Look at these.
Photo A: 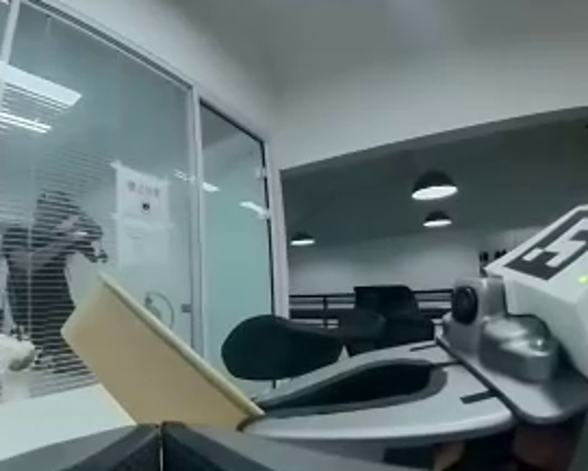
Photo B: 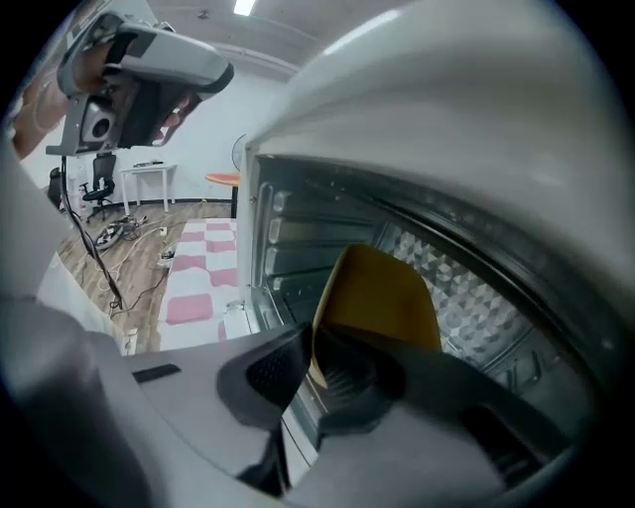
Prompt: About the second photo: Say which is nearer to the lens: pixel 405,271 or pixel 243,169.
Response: Pixel 243,169

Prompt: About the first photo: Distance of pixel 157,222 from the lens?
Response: About 4 ft

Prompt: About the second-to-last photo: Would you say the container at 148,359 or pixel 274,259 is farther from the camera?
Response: Pixel 274,259

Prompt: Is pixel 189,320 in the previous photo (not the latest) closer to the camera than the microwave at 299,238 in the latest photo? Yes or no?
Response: No

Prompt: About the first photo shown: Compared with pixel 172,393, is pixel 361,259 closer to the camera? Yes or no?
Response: No

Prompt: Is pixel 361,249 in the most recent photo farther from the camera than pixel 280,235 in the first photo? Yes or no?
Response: No

